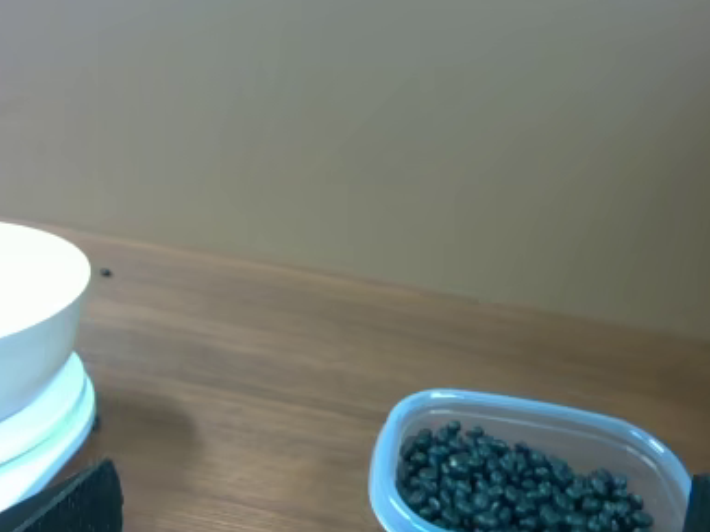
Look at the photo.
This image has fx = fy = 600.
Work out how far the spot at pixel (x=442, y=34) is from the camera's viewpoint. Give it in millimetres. 546 millimetres
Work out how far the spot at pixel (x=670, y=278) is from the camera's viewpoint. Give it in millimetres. 590 millimetres
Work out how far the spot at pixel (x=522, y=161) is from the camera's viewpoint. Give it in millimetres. 575 millimetres
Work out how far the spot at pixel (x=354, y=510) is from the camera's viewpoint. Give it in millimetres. 348 millimetres
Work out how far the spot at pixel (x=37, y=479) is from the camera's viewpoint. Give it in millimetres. 326 millimetres
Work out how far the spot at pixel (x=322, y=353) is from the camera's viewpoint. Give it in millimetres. 502 millimetres
